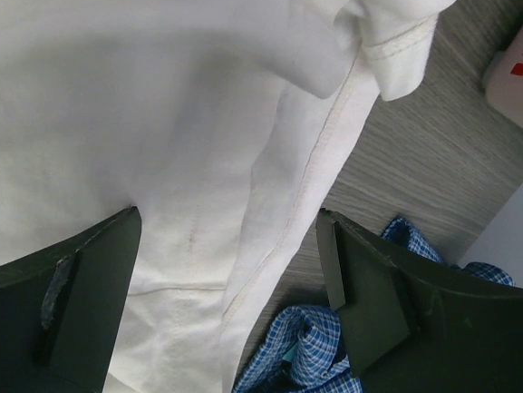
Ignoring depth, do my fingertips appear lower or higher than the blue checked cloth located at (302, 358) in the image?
higher
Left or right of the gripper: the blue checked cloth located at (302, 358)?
right
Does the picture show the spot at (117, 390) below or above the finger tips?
below
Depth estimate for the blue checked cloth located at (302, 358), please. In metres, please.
approx. 0.219 m
